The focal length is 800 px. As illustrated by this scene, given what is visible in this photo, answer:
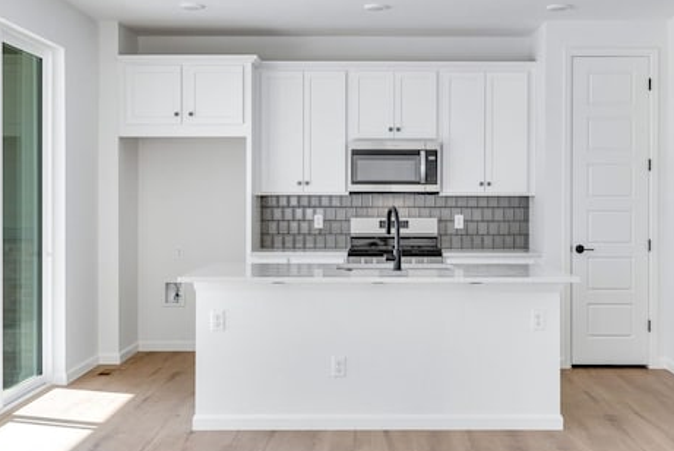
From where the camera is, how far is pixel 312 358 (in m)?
4.52

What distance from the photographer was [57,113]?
5.66 meters

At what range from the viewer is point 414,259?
5.89 m

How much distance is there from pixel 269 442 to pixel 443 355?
3.47ft

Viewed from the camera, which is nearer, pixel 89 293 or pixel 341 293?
pixel 341 293

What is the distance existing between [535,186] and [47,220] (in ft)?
12.0

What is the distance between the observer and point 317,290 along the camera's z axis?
4496 millimetres

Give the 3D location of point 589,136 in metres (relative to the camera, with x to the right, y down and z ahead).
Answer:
(1.97, -0.69, 6.09)

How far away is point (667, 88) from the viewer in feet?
19.7

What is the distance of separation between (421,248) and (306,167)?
3.82 feet

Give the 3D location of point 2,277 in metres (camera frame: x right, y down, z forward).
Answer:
(-2.02, 0.31, 4.97)

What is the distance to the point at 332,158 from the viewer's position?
6452 millimetres

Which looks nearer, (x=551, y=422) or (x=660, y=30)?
(x=551, y=422)

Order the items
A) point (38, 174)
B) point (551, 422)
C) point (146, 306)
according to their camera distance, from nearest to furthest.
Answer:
point (551, 422) < point (38, 174) < point (146, 306)

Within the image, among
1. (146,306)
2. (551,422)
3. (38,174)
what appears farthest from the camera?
(146,306)

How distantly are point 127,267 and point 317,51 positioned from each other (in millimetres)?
2378

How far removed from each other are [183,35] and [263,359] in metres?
3.37

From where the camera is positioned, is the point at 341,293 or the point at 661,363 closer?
the point at 341,293

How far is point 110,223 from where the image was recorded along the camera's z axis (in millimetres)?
6366

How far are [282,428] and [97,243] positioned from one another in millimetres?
2628

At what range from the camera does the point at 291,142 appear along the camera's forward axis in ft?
21.2

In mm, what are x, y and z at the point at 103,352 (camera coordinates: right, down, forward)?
(-1830, 990, 6417)

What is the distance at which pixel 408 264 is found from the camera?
5157mm
